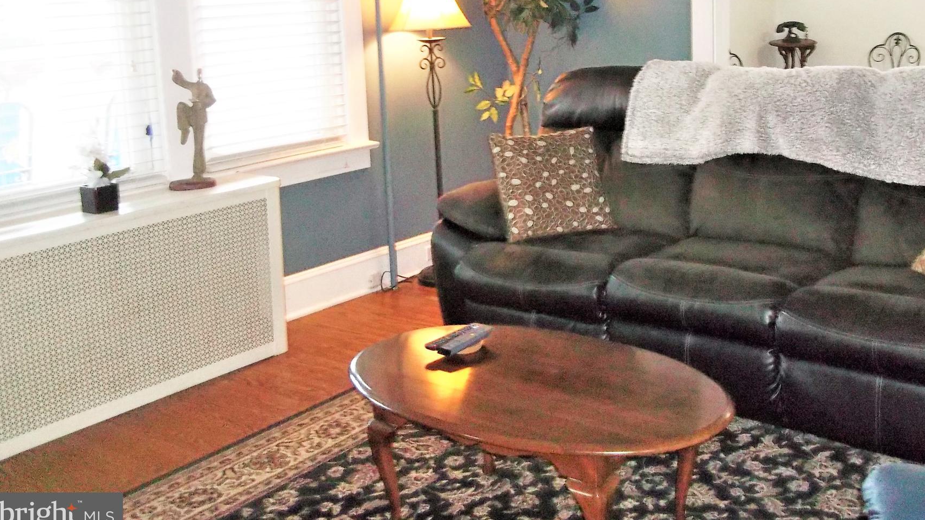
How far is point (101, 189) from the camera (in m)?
3.425
